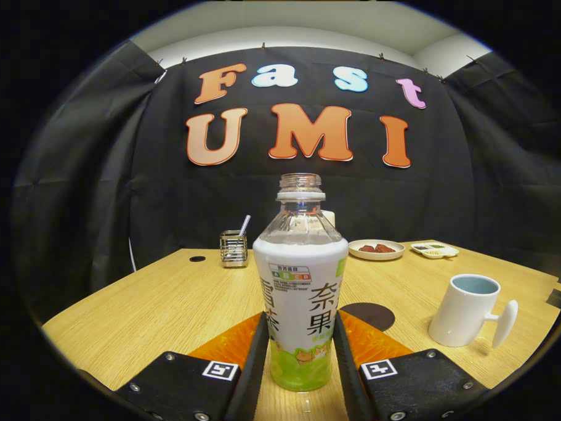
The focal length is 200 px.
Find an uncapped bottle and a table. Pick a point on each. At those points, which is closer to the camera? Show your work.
Uncapped bottle: at (301, 290), depth ≈ 10.0 cm
Table: at (148, 307), depth ≈ 23.9 cm
Depths: 10.0 < 23.9
Closer to the camera: uncapped bottle
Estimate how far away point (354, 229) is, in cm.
78.5
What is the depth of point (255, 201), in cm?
74.1
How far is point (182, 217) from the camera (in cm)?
73.6
